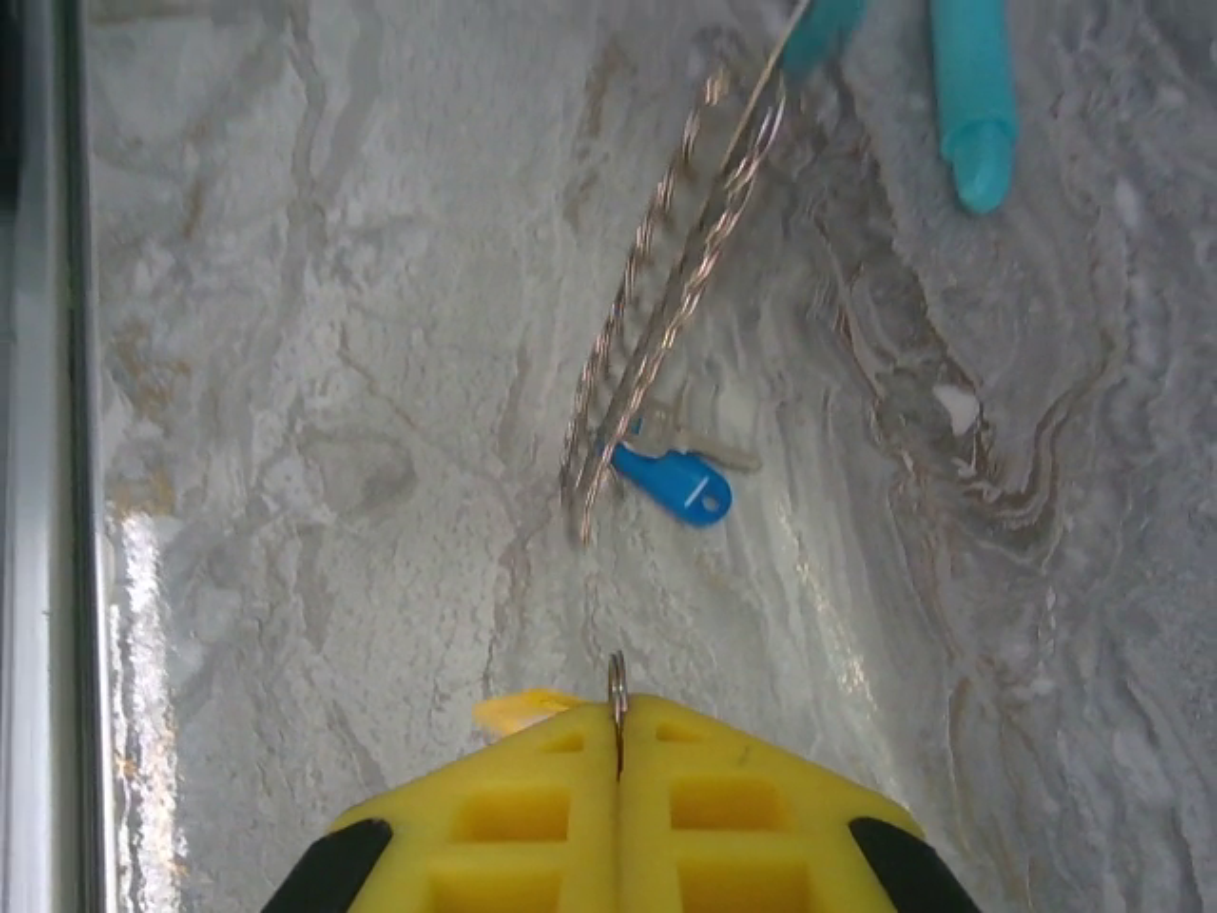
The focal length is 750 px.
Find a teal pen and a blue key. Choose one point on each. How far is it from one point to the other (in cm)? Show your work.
Teal pen: at (972, 94), depth ≈ 33.4 cm
Blue key: at (676, 484), depth ≈ 23.5 cm
Offset across the image ≈ 22.5 cm
Depth offset = 33.4 − 23.5 = 9.9 cm
Distance = √(offset across the image² + depth offset²) = √(22.5² + 9.9²) = 24.6 cm
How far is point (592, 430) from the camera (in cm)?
25.1
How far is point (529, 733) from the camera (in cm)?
8.2
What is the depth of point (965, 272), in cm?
32.0
